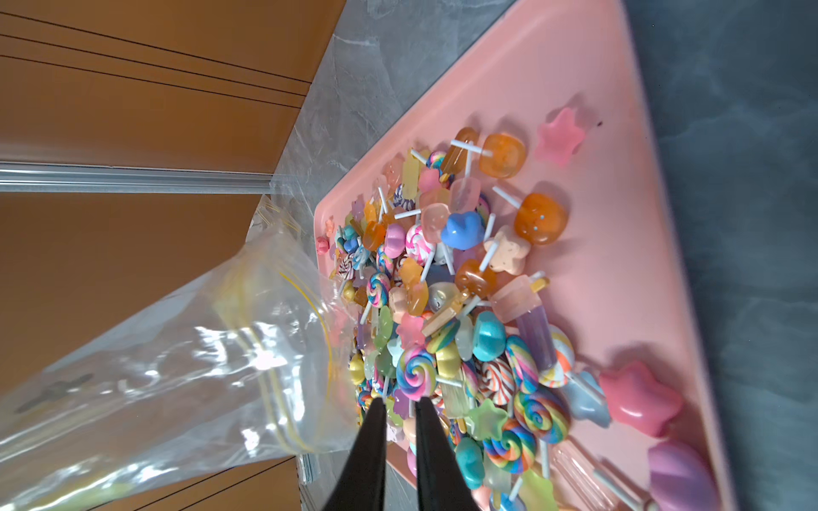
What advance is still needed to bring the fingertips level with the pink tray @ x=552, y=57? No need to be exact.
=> about 0.09 m
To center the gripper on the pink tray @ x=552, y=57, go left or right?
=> right
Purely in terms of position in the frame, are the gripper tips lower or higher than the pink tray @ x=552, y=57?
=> lower
